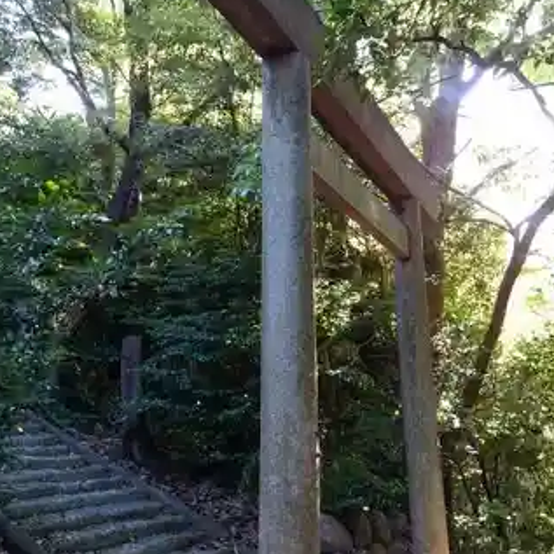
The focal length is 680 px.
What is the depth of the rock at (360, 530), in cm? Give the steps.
Opposite edges: (353, 509), (364, 547)
True size: about 34.0 cm
Apparent size = sqrt((364 - 353)^2 + (547 - 509)^2) = 40 px
Depth = focal length * true size / apparent size = 680 * 34.0 / 40 = 578.0 cm
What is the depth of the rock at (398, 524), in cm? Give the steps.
Opposite edges: (399, 512), (399, 537)
True size: about 23.6 cm
Apparent size = 537 - 512 = 25 px
Depth = focal length * true size / apparent size = 680 * 23.6 / 25 = 641.9 cm
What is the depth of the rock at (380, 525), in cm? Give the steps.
Opposite edges: (379, 511), (383, 544)
True size: about 30.0 cm
Apparent size = sqrt((383 - 379)^2 + (544 - 511)^2) = 33 px
Depth = focal length * true size / apparent size = 680 * 30.0 / 33 = 618.2 cm
